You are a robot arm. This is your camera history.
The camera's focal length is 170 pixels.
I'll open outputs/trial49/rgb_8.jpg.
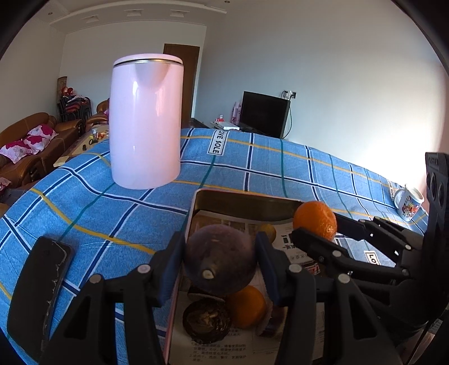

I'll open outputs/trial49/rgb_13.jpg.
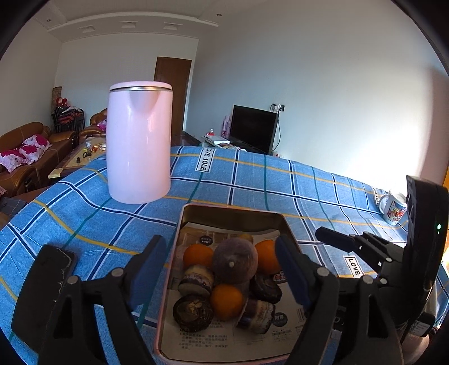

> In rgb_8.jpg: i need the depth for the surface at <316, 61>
The surface at <316, 61> sits about 105.5 cm away.
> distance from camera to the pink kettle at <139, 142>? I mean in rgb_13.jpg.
That's 25.0 cm.
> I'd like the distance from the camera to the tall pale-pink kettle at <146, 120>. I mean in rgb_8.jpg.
Estimated at 21.7 cm.
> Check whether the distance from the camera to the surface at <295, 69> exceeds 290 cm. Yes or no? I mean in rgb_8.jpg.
no
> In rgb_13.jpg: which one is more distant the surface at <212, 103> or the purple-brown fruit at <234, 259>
The surface at <212, 103> is the more distant one.
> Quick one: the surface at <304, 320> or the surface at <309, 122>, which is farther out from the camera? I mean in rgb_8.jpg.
I'd go with the surface at <309, 122>.
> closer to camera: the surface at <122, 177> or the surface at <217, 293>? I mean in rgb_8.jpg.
I'd say the surface at <217, 293>.
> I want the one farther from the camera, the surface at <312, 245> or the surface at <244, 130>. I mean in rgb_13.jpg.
The surface at <244, 130>, by depth.
